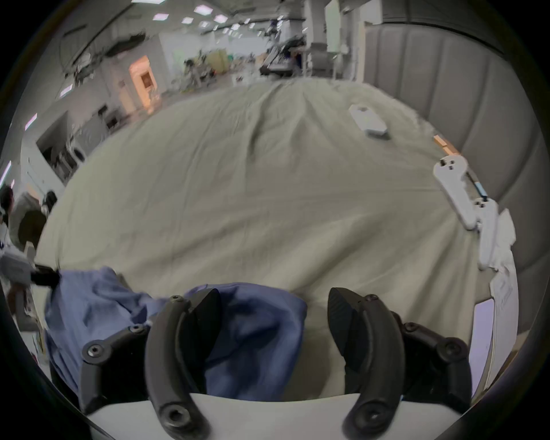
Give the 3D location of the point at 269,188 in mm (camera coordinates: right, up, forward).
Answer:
(-6, 34, 174)

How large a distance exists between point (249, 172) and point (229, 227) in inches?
3.14

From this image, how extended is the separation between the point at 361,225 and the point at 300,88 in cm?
53.0

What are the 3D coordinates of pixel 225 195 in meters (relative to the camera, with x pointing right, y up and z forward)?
(-0.056, 0.027, 0.174)

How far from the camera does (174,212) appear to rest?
169 mm

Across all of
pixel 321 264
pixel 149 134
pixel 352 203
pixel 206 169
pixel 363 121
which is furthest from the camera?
pixel 149 134

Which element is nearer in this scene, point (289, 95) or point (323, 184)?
point (323, 184)

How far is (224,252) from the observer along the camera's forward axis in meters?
0.137

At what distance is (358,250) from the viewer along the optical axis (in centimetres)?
12.7

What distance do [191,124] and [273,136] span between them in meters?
0.248

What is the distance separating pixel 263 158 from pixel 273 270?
0.480 feet

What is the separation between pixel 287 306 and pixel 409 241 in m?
0.134

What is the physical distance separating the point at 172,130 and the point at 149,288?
395 mm

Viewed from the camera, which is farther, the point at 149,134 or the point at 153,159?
the point at 149,134

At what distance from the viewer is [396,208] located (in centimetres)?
14.6

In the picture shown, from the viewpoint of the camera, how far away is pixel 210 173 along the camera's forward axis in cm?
19.9

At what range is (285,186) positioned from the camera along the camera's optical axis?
17.4 centimetres

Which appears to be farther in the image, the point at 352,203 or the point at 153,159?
the point at 153,159

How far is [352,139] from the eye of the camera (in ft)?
0.723

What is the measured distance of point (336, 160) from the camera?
19.3cm

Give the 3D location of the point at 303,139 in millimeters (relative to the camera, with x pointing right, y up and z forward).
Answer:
(43, 122, 225)

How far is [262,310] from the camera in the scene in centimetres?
9.8

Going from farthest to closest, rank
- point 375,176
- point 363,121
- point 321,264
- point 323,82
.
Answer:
1. point 323,82
2. point 363,121
3. point 375,176
4. point 321,264
